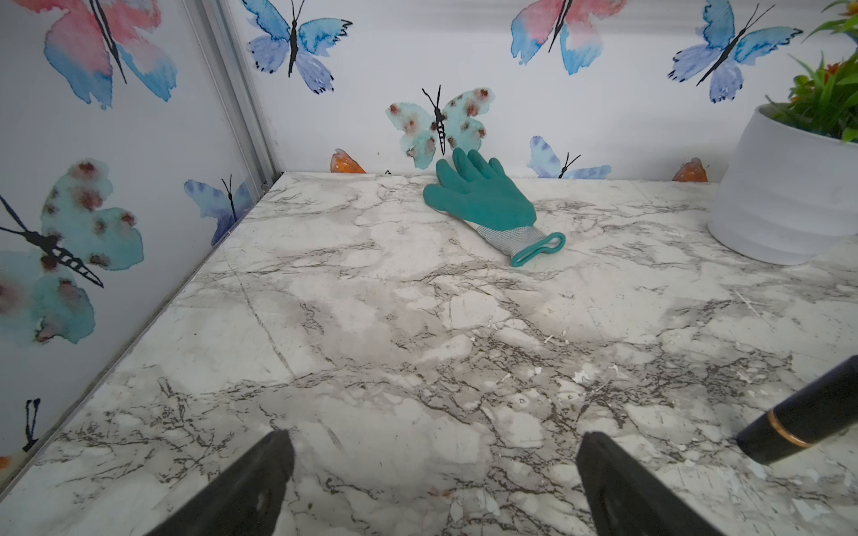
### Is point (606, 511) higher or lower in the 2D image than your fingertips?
Lower.

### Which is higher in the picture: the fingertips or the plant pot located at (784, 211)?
The plant pot located at (784, 211).

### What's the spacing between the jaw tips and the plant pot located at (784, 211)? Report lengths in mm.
365 millimeters.

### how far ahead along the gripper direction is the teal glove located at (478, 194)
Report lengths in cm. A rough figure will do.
30 centimeters.

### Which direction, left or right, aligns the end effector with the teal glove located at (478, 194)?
Right.

